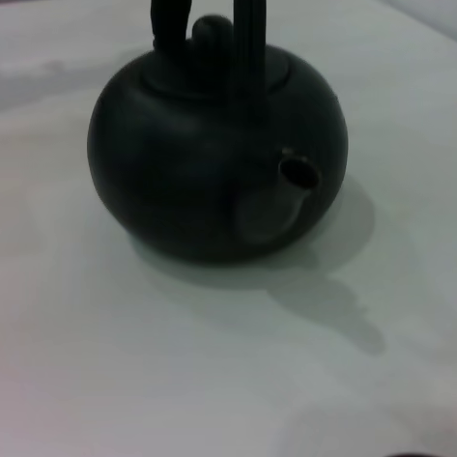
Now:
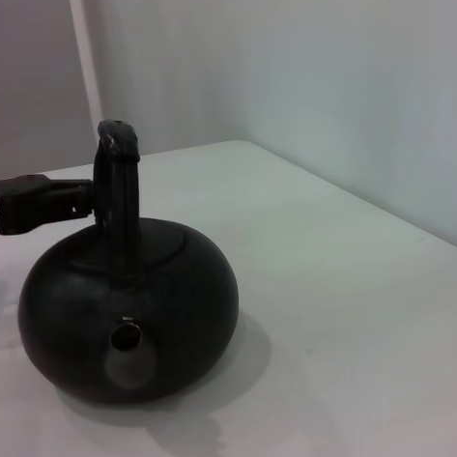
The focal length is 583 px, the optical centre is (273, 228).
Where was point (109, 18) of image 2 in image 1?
out of view
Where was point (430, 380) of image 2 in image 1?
out of view
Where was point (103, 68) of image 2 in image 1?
out of view
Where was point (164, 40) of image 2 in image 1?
out of view
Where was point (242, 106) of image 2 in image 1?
out of view
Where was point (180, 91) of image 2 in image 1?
out of view
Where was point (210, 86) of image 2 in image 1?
out of view
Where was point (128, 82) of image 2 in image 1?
out of view
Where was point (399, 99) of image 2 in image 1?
out of view
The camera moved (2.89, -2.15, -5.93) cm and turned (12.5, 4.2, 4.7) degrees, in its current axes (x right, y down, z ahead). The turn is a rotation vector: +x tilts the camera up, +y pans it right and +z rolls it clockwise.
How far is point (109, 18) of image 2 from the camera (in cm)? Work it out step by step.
Same point in image 1: out of view, so can't triangulate
Depth ≈ 119.7 cm
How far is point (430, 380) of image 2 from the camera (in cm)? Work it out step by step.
Same point in image 1: out of view, so can't triangulate
Depth ≈ 35.8 cm
